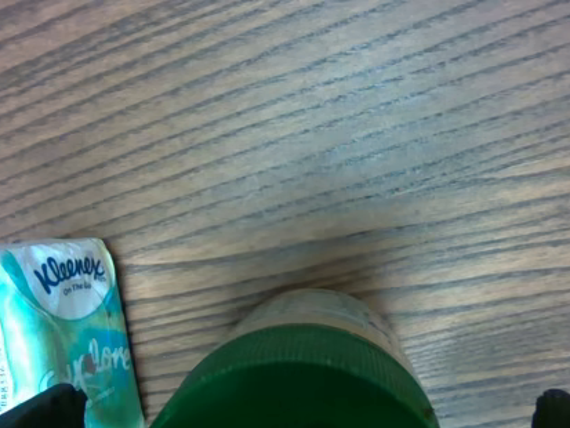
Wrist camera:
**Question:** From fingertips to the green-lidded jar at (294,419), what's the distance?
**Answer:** The gap is 1.8 centimetres.

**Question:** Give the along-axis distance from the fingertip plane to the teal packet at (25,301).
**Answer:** It's 3.4 centimetres.

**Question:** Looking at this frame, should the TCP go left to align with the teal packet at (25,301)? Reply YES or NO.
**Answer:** YES

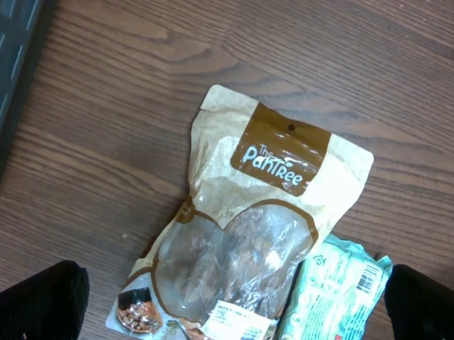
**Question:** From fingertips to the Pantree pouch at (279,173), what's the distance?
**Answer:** The gap is 16.4 centimetres.

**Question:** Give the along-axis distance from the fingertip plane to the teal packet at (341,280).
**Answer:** It's 13.0 centimetres.

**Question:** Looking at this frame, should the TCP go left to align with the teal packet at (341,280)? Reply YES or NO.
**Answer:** NO

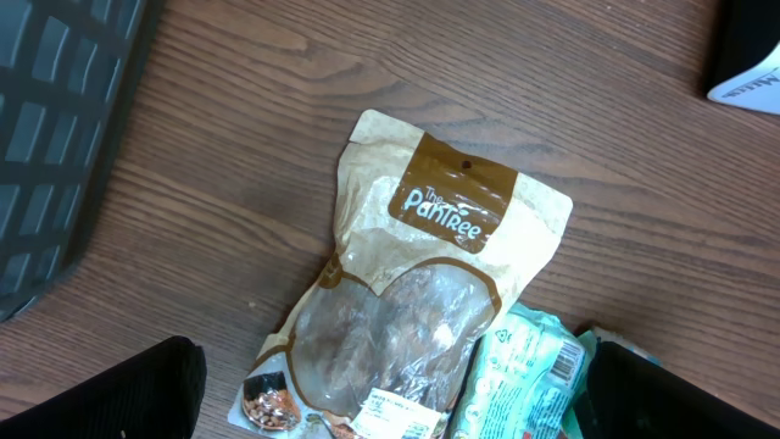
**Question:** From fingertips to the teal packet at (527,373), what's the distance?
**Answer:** The gap is 21.1 centimetres.

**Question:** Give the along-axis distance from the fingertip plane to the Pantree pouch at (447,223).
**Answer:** It's 15.4 centimetres.

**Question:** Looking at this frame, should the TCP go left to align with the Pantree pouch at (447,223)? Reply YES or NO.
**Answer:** NO

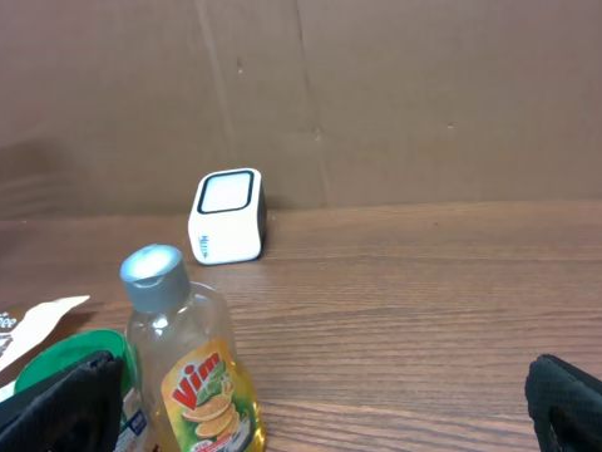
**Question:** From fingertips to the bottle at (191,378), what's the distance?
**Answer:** The gap is 16.1 centimetres.

